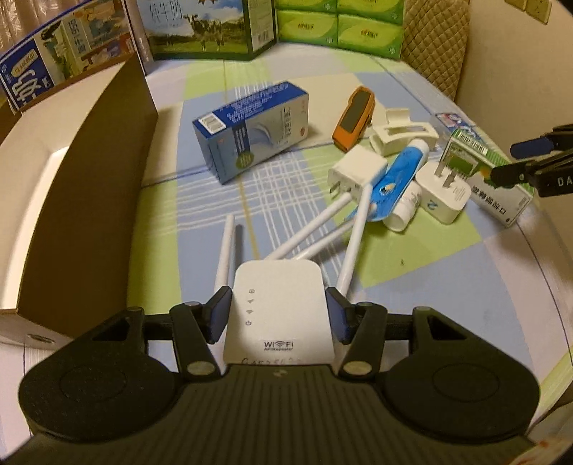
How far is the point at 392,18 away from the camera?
1.154 ft

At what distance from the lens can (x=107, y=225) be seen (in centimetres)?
19.5

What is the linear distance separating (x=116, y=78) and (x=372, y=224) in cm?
30.3

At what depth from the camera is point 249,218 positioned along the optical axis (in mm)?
248

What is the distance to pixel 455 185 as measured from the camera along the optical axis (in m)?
0.22

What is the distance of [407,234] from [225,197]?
0.586ft

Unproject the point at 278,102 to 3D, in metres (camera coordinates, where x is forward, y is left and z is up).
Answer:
(0.241, 0.001, 0.121)

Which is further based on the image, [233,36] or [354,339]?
[233,36]

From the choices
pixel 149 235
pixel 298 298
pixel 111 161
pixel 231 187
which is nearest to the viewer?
pixel 298 298

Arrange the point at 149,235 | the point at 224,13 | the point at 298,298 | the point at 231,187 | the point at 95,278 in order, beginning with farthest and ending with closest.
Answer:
the point at 224,13 > the point at 231,187 > the point at 149,235 > the point at 95,278 > the point at 298,298

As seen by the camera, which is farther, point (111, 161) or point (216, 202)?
point (216, 202)

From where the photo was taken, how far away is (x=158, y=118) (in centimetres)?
35.0

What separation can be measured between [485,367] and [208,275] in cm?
20.5

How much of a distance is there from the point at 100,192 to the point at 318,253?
0.19 m

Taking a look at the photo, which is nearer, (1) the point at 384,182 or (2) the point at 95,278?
(2) the point at 95,278

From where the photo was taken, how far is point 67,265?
0.13m

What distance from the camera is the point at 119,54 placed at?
14.51 inches

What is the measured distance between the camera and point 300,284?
0.14m

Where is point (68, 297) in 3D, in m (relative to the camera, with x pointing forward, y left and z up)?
(0.126, 0.134, -0.045)

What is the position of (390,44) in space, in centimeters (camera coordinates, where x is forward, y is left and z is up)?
(40.3, -21.8, 36.2)

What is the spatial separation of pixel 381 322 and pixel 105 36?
58.0 cm

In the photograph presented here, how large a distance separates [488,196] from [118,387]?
325 mm

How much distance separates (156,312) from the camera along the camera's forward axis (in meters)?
0.20
